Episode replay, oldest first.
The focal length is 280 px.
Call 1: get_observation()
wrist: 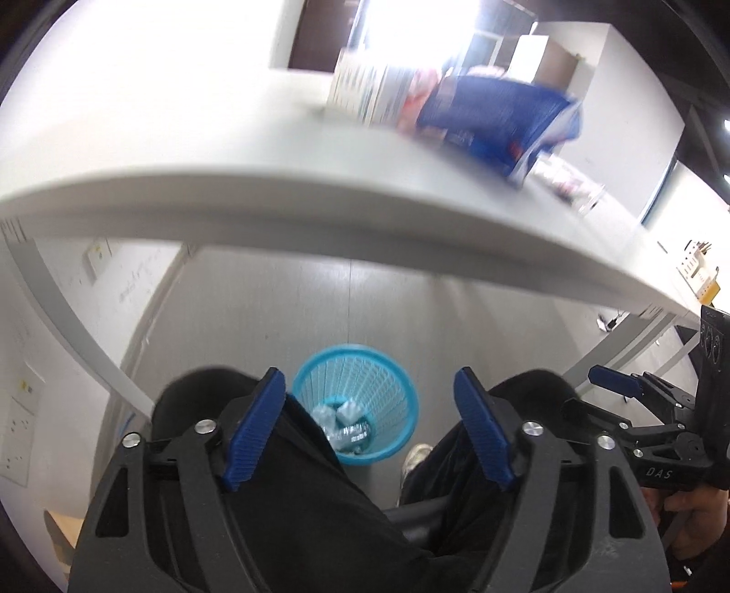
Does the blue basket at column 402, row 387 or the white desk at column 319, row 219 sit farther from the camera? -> the blue basket
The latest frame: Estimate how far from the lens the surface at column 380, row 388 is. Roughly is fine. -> 0.68 m
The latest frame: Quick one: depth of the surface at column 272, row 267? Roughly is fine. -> 1.09 m
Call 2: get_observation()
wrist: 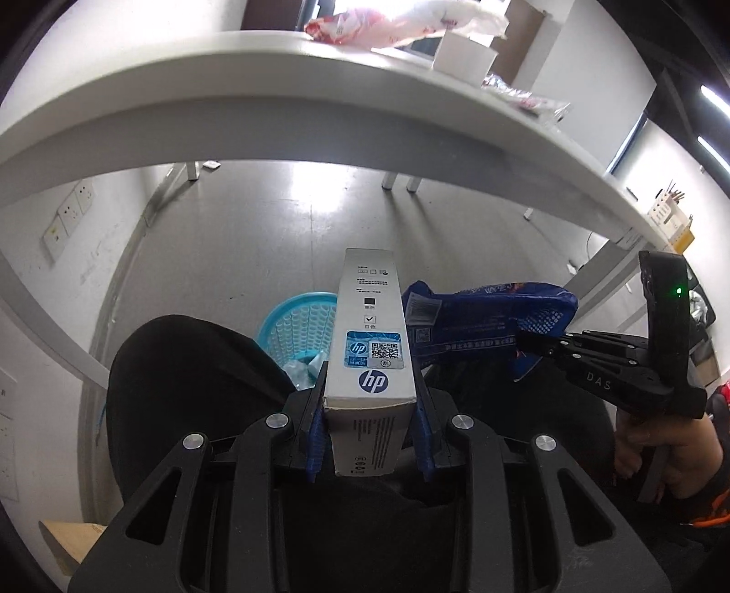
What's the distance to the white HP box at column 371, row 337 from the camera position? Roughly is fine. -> 0.12 m
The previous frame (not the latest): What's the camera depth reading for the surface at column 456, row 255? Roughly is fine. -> 0.16 m
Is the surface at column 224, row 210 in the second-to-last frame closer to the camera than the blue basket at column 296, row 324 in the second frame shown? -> yep
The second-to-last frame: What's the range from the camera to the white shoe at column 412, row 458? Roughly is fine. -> 0.67 m
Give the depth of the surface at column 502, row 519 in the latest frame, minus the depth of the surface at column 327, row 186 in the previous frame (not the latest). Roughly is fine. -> -0.07 m
